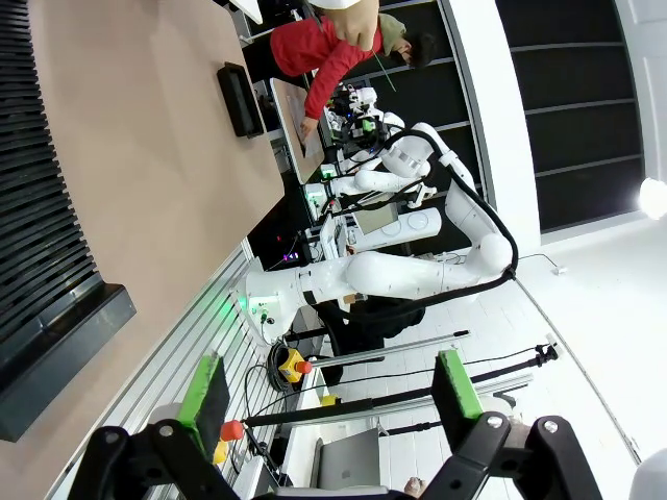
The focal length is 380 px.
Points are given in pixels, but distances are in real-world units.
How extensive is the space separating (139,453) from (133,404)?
1.706 ft

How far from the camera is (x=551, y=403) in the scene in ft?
8.404

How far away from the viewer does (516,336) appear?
3519mm

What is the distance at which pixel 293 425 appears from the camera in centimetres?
100.9

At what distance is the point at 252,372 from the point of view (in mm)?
928

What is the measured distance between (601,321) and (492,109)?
2.791m

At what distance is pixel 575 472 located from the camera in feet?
0.255

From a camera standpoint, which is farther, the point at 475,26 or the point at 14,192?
the point at 475,26

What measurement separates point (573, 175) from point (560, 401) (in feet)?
11.261

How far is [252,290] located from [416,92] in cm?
421.6

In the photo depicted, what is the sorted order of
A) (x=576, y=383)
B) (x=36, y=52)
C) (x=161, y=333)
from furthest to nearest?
(x=576, y=383), (x=161, y=333), (x=36, y=52)

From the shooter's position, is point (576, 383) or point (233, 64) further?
point (576, 383)

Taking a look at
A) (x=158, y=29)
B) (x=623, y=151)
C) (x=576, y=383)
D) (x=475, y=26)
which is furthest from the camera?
(x=623, y=151)

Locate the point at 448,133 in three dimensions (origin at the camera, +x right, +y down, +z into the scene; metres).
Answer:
(1.501, -1.579, 4.558)

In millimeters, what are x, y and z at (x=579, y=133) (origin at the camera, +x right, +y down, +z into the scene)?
(3445, -1699, 4271)

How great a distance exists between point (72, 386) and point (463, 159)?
5.034 meters

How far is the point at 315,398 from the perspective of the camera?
126.3cm

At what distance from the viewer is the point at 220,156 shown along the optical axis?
0.698m

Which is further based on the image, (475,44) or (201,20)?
(475,44)

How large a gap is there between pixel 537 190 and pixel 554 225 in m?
0.639

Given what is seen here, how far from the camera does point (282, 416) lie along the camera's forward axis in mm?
748

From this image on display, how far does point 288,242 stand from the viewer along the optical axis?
6.837ft

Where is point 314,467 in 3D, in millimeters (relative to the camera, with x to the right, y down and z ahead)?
(-61, 695, 1105)
